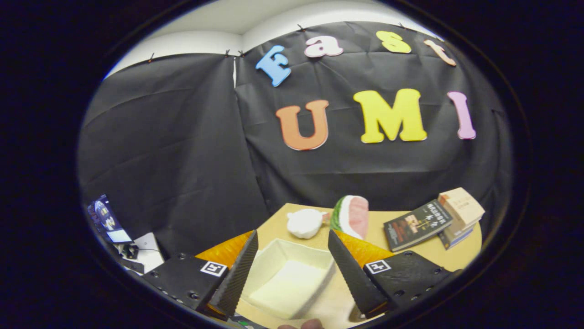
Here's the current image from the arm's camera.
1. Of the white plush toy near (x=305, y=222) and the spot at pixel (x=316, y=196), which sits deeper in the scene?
The spot at pixel (x=316, y=196), by depth.
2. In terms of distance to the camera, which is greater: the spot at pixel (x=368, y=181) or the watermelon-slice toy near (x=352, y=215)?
The spot at pixel (x=368, y=181), by depth.
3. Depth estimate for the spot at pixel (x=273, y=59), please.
Depth: 0.772 metres.
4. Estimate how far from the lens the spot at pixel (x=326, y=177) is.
Around 0.823 metres.
